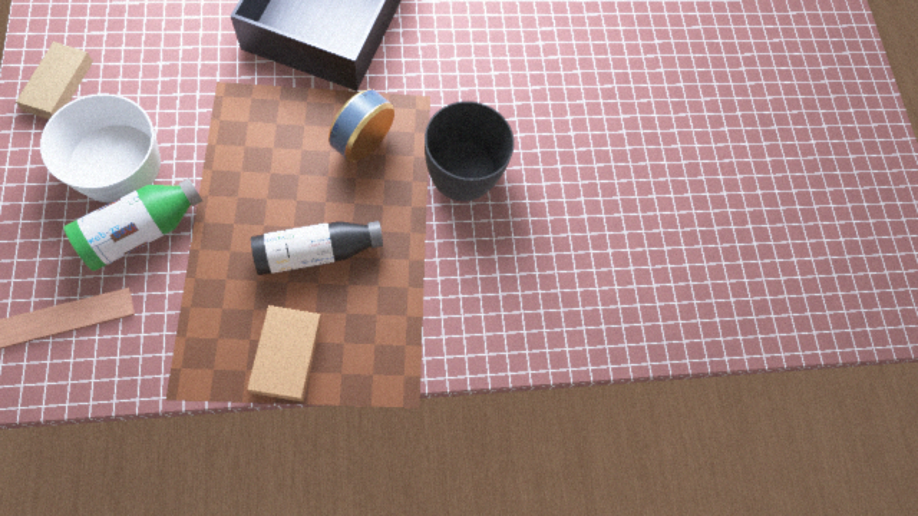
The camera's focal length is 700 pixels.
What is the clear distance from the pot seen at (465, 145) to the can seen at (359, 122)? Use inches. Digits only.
2.0

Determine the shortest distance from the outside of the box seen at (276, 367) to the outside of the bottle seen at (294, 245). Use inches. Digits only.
1.5

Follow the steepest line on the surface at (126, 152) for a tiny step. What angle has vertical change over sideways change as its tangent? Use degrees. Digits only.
0

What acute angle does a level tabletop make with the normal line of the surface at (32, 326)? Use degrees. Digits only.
90

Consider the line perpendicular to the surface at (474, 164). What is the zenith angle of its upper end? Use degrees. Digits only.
0

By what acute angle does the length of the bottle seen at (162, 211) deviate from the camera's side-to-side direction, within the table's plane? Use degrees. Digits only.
34

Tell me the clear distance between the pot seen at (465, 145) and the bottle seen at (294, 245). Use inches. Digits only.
3.3

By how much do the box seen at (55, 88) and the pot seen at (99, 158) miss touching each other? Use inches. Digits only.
1.6

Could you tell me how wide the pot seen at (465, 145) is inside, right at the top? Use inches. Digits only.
3.9

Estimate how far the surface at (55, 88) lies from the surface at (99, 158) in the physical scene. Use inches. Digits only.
4.2

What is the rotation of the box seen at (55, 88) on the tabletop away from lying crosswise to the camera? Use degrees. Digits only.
74

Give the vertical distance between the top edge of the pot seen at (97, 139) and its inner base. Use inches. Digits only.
2.0

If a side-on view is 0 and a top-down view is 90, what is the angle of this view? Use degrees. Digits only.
69

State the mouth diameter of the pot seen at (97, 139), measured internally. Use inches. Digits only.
4.6

